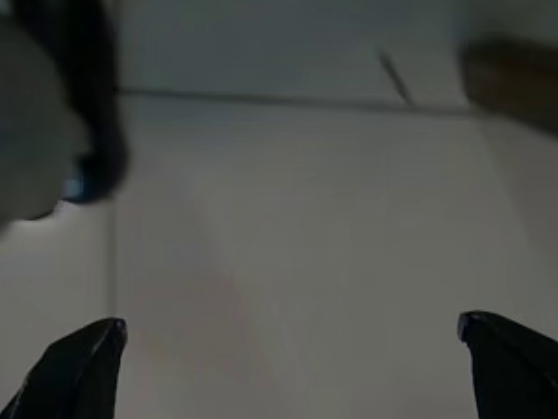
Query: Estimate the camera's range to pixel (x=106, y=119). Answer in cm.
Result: Somewhere near 54.9 cm.
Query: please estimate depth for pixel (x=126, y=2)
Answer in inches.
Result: 21.7 in, roughly.
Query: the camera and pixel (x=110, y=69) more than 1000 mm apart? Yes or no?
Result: No.
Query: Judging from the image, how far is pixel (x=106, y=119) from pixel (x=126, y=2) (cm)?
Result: Approximately 8.7 cm.
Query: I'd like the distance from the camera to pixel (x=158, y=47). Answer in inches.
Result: Depth: 22.2 in.
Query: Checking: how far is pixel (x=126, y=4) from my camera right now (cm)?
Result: 55.1 cm from the camera.
